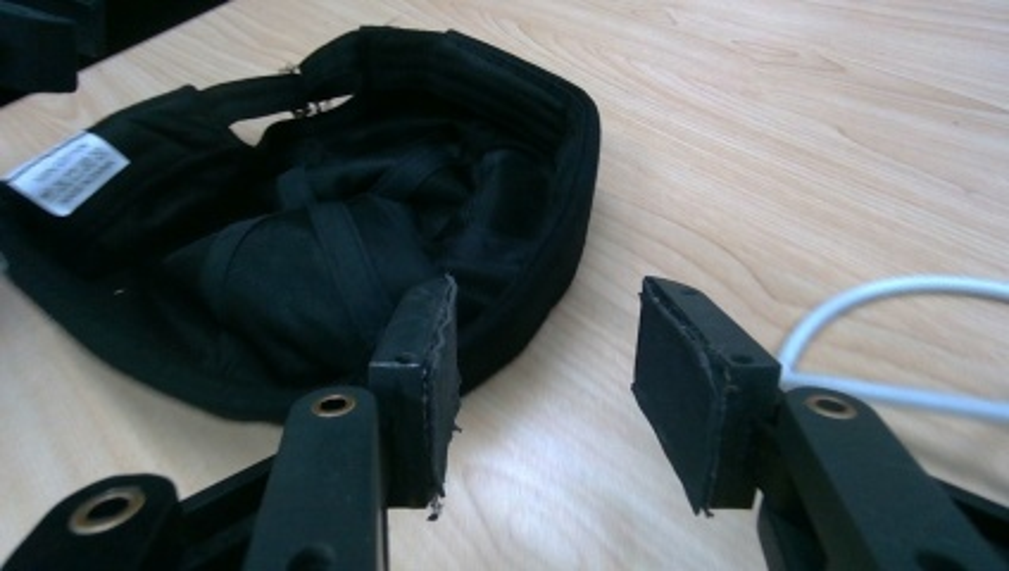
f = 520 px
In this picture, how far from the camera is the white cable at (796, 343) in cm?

17.2 cm

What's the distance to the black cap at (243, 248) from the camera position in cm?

18.5 cm

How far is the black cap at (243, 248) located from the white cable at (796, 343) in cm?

19.4 cm

